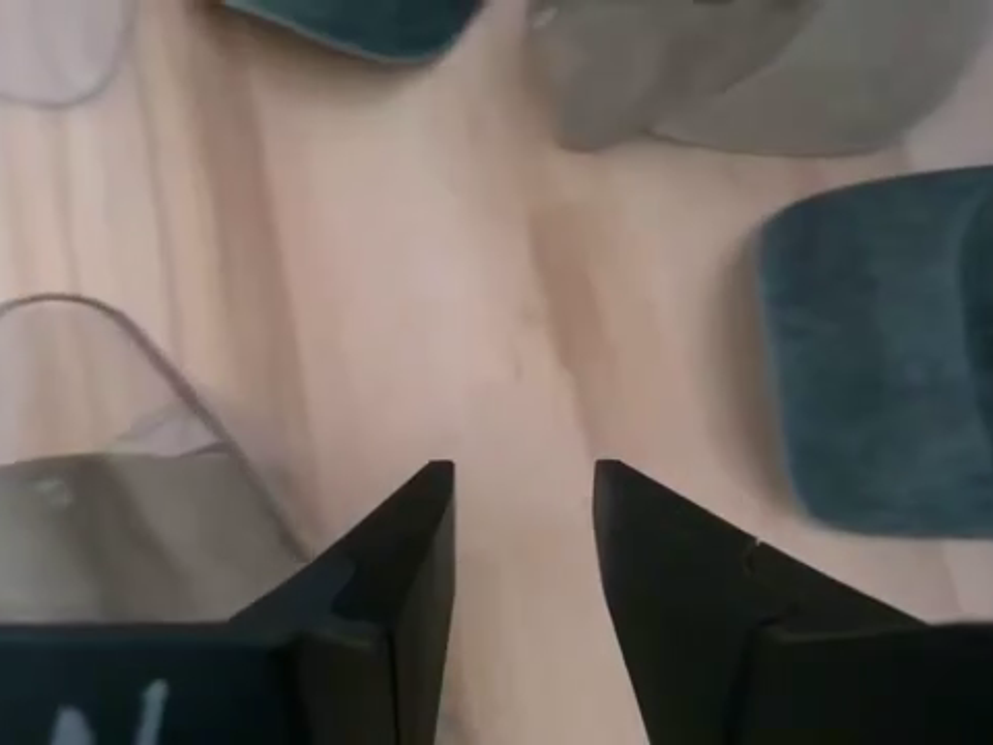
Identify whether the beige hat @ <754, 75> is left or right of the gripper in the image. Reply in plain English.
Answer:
For alignment with the beige hat @ <754, 75>, the direction of travel is right.
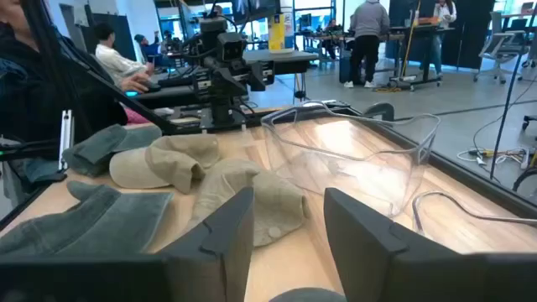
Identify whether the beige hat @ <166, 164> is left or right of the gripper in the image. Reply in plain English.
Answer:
For alignment with the beige hat @ <166, 164>, the direction of travel is left.
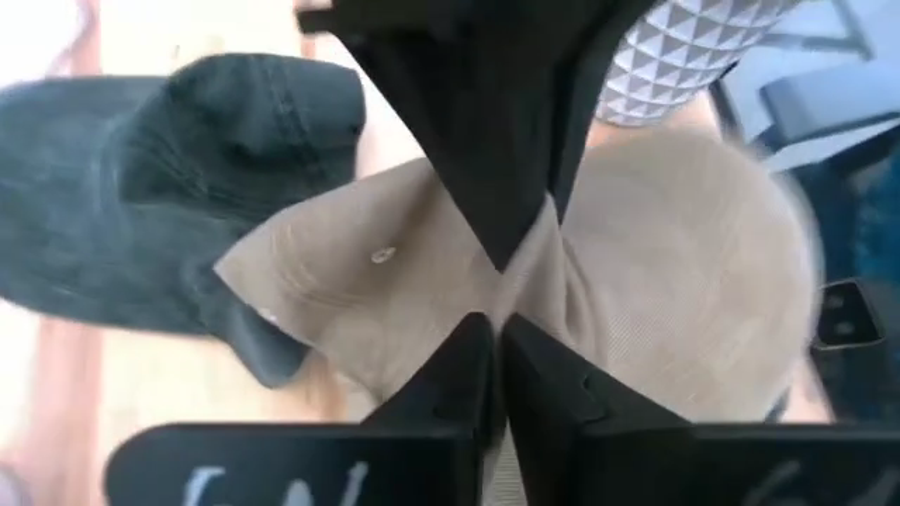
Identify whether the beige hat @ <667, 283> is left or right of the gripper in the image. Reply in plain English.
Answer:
For alignment with the beige hat @ <667, 283>, the direction of travel is right.
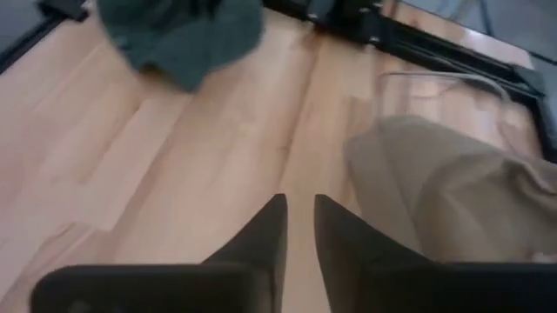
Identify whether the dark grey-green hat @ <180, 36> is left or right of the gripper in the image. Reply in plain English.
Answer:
For alignment with the dark grey-green hat @ <180, 36>, the direction of travel is left.
